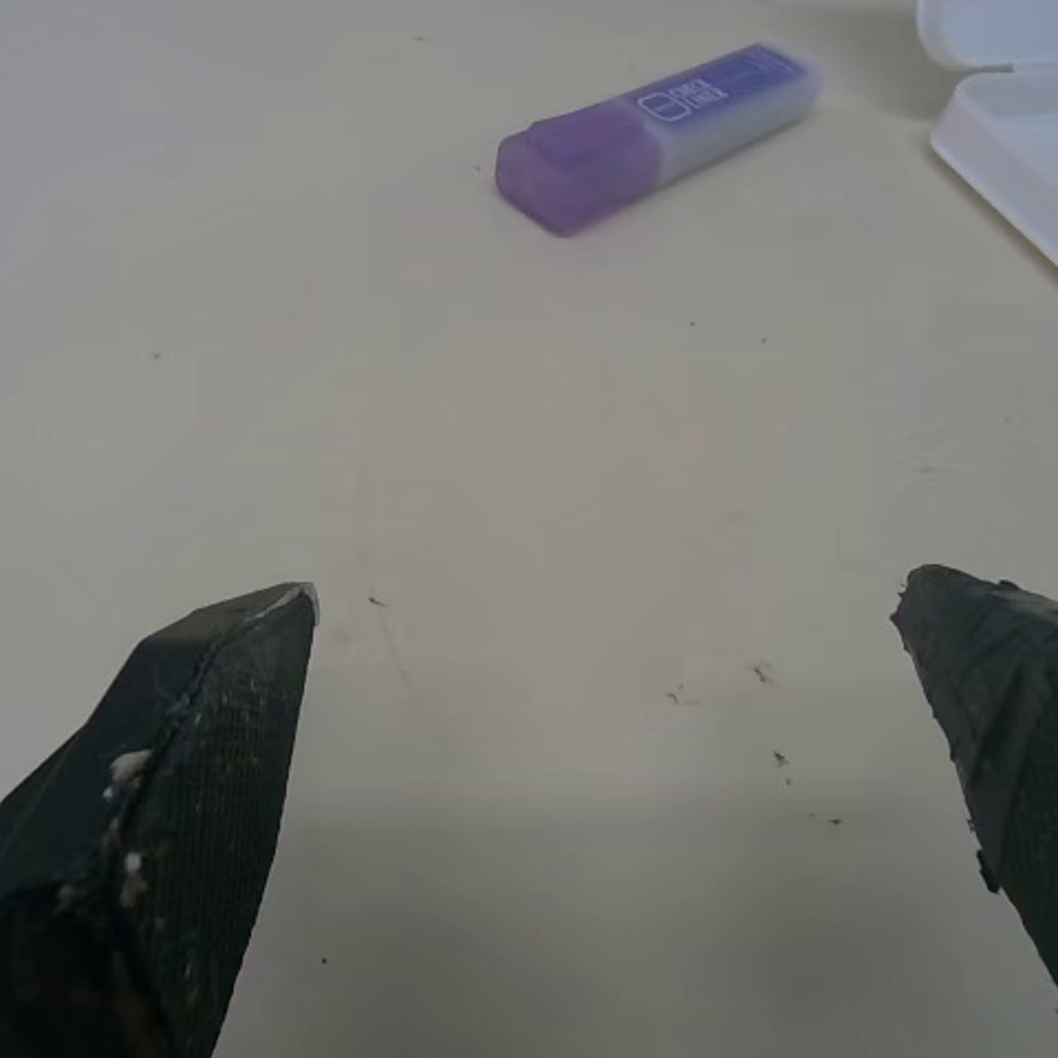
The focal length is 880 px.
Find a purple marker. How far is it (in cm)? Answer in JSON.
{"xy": [583, 164], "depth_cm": 21.1}
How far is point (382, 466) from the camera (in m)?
0.169
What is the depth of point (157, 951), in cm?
6.3
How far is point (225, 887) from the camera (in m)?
0.073
